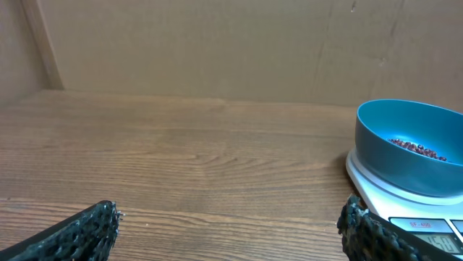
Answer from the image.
fingertips to the white scale near column 428, row 216 along approach axis: 135 mm
gap fingertips the blue bowl near column 422, row 123: 408 mm
the white scale near column 428, row 216 lateral offset from jaws: right by 234 mm
